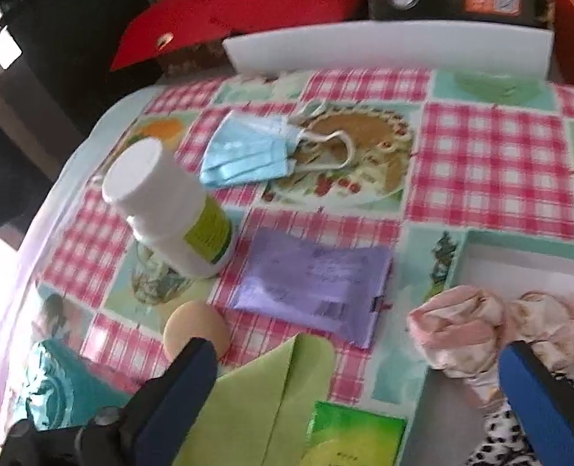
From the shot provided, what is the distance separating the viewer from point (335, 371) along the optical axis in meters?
0.196

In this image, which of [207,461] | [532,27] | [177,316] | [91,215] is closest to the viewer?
[207,461]

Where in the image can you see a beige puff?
(197, 329)

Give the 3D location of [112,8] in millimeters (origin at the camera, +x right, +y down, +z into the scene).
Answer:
(-392, -461, 576)

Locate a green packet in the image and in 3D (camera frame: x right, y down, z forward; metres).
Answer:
(348,463), at (0.025, 0.111, 0.144)

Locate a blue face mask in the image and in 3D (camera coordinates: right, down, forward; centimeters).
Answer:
(253, 149), at (-3.0, -6.9, 29.3)

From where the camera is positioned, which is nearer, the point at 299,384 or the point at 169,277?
the point at 299,384

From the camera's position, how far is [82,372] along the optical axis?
16.3 centimetres

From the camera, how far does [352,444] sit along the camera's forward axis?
148 millimetres

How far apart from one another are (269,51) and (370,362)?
0.395 m

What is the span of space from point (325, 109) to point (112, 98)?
55.4 cm

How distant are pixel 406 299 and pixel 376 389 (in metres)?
0.057

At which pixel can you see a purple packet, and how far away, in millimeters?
(316, 286), 217 millimeters

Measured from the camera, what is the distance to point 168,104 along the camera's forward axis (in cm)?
43.9

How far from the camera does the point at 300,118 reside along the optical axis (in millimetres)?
320

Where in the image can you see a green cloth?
(244,428)

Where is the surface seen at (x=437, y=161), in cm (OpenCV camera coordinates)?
(11.1, -5.5, 24.8)

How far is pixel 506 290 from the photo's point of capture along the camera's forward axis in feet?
0.575

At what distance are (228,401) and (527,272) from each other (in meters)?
0.198

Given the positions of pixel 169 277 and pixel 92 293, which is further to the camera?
pixel 92 293

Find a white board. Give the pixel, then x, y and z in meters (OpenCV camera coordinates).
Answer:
[383, 47], at (0.100, -0.209, 0.351)

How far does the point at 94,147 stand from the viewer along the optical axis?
0.460m

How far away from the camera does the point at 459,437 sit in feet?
0.479
